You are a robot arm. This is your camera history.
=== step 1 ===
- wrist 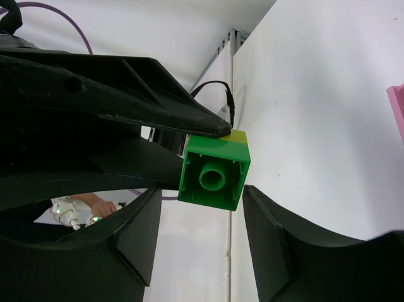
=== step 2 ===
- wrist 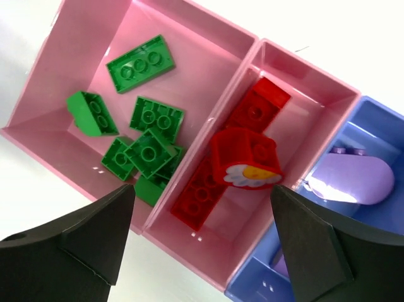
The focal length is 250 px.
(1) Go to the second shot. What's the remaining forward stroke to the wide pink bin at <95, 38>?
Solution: 0.157 meters
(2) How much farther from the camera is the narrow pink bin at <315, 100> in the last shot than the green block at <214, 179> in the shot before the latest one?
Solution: 0.095 meters
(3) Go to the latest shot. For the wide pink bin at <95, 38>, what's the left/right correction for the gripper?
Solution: left: 0.102 meters
